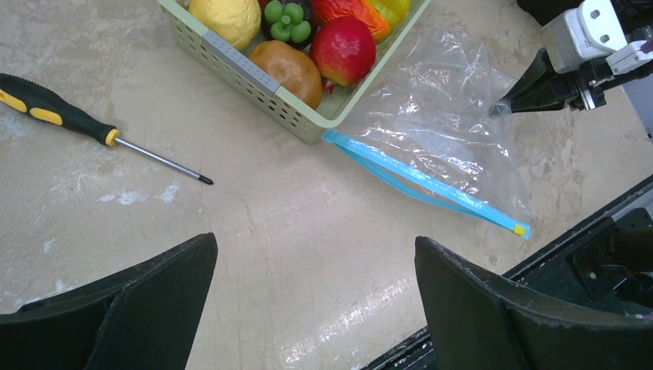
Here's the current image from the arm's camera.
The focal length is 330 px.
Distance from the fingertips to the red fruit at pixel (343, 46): 10.6 in.
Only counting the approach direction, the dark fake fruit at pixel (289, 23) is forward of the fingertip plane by 10.7 in.
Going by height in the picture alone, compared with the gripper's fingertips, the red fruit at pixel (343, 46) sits higher.
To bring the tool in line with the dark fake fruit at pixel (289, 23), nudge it left.
